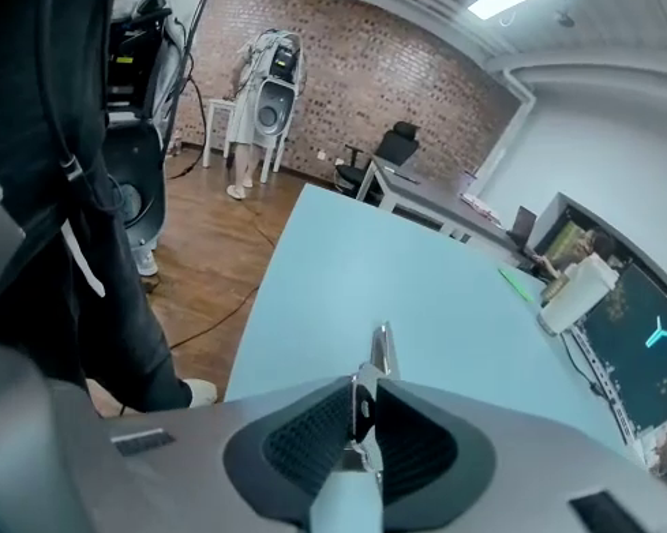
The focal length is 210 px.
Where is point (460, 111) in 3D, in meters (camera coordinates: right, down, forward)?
(1.472, -1.917, 1.846)

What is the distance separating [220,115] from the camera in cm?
203.1

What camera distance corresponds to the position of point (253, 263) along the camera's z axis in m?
1.23

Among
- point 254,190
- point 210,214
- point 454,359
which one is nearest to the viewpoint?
point 454,359

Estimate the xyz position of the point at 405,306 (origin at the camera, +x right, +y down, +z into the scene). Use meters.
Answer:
(0.089, 0.049, 0.240)

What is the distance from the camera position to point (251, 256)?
1269mm

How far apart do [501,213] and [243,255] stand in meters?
2.56

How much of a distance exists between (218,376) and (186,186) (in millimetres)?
1680

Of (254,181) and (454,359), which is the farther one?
(254,181)

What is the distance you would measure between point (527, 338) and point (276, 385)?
41.9 centimetres

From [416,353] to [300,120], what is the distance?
2649 mm

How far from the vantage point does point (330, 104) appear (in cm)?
197.9

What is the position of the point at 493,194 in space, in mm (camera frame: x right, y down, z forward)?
(1904, -897, 1966)

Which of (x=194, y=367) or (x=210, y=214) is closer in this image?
(x=194, y=367)

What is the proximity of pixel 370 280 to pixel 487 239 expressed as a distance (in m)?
1.03

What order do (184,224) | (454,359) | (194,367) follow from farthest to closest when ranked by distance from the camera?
(184,224) > (194,367) > (454,359)

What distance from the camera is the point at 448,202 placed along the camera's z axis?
3.216 ft

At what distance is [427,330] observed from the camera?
22.0cm

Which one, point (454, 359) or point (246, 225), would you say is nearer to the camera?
point (454, 359)

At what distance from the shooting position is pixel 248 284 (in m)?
1.11

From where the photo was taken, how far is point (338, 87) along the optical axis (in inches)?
73.39

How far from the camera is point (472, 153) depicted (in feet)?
6.96

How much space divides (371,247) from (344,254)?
6.0 centimetres
